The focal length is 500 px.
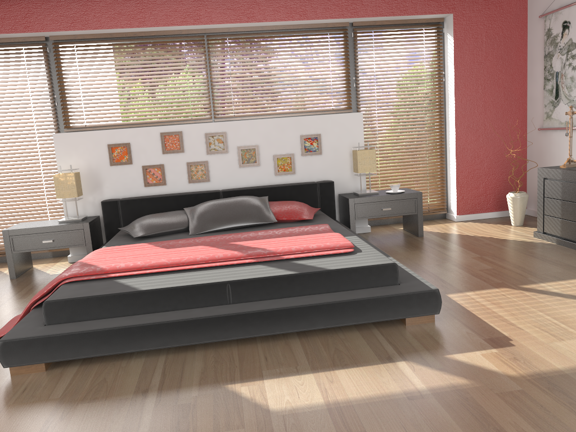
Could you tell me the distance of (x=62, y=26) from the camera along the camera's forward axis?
449cm

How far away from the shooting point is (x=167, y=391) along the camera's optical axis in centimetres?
212

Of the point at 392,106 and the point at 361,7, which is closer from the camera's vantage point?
the point at 361,7

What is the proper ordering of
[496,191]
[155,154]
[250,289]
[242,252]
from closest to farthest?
[250,289], [242,252], [155,154], [496,191]

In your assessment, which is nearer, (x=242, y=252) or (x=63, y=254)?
(x=242, y=252)

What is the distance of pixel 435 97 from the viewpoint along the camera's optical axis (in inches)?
207

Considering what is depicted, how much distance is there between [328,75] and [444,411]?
12.7 ft

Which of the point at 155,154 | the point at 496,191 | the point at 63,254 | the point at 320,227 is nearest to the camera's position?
the point at 320,227

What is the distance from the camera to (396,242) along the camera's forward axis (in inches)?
178

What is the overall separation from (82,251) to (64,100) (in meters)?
1.45

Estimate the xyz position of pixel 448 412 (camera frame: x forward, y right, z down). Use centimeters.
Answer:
(182, 58, 72)

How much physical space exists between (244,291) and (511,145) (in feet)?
12.7

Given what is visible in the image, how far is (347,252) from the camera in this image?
301cm

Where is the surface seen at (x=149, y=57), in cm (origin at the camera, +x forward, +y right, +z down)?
(480, -134, -153)

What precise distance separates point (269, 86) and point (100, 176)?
1860 mm

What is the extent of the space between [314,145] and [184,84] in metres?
1.43

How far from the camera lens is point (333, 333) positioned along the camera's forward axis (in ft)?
8.55

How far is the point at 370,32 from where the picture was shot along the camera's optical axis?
5041 millimetres

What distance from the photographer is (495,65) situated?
5099 millimetres

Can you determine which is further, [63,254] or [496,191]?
[496,191]

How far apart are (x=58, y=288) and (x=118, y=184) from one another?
200 cm

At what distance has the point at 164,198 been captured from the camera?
4.55 m

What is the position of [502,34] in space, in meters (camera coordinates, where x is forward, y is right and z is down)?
(5.06, 2.18, -1.85)
